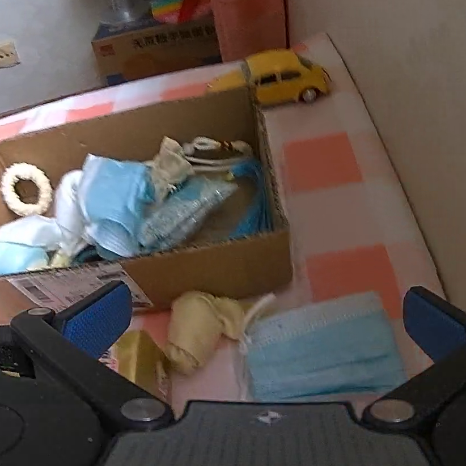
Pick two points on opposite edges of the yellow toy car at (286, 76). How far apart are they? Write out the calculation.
Real size ≈ 11.0 cm
Edges: (213, 80), (327, 74)
Apparent size = √((327 - 213)² + (80 - 74)²) = 114 px
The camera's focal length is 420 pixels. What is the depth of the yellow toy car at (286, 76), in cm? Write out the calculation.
Distance = focal length · real size / apparent size = 420 · 11.0 / 114 = 40.5 cm
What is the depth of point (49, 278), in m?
0.220
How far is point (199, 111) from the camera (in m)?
0.317
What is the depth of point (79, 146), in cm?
32.1
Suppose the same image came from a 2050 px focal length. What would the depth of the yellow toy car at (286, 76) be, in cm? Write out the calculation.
Distance = focal length · real size / apparent size = 2050 · 11.0 / 114 = 197.8 cm
